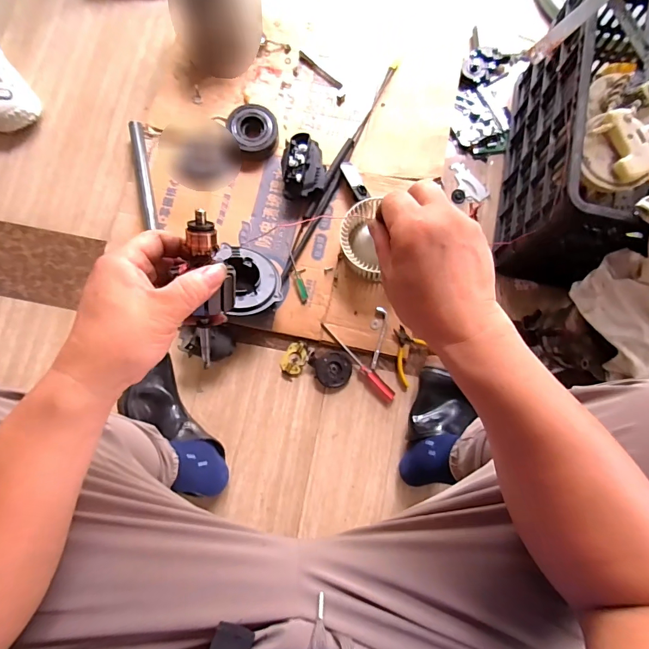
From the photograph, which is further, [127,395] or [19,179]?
[19,179]

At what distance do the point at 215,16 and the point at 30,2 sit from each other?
0.497 m

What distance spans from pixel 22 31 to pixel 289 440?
1.117 metres

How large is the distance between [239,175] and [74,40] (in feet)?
1.749

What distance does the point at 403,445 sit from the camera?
0.756m

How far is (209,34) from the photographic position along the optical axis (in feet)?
2.970

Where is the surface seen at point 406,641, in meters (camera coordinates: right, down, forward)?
(0.074, 0.283, 0.343)

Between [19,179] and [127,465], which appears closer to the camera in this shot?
[127,465]

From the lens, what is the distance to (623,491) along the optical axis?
0.250 meters

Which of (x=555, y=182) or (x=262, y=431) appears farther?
(x=262, y=431)

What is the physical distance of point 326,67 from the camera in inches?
36.14

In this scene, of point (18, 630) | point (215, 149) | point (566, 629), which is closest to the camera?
point (18, 630)

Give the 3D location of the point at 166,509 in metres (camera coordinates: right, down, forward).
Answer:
(-0.146, 0.172, 0.369)

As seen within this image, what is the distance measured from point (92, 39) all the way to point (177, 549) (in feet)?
3.675

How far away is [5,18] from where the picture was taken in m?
0.991

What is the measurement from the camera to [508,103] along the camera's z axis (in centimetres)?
90.0

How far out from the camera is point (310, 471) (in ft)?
2.452

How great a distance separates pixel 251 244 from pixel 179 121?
0.322 m

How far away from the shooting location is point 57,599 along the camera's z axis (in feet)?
1.030

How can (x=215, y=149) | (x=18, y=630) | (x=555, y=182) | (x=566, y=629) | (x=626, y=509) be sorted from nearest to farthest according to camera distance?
(x=626, y=509), (x=18, y=630), (x=566, y=629), (x=555, y=182), (x=215, y=149)

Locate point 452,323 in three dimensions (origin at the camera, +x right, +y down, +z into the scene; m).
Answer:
(0.086, 0.000, 0.266)

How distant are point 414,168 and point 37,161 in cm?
80.3

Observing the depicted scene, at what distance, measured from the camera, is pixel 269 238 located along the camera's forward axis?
83.1 cm
